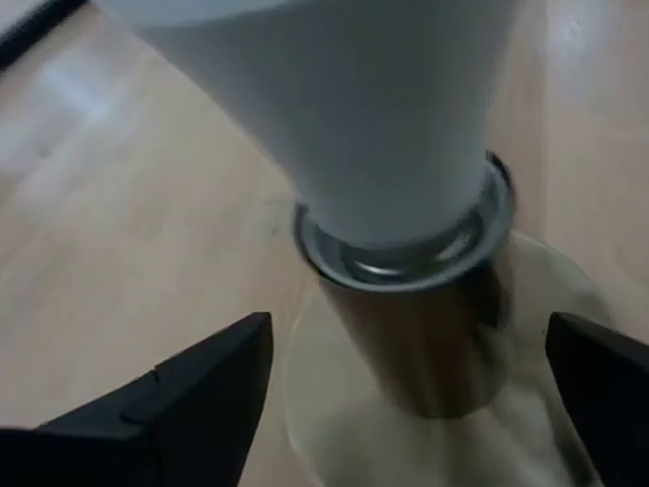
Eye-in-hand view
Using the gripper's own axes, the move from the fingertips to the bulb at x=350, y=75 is 12 millimetres to the left, 57 millimetres up and 46 millimetres back.
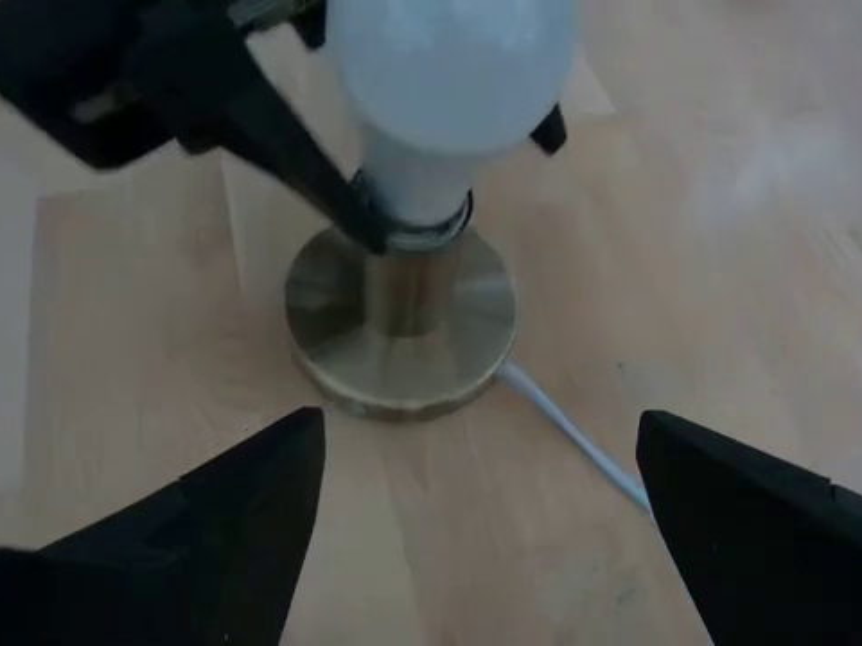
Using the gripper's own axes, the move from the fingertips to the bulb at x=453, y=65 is 4 millimetres to the left, 64 millimetres up and 47 millimetres forward.
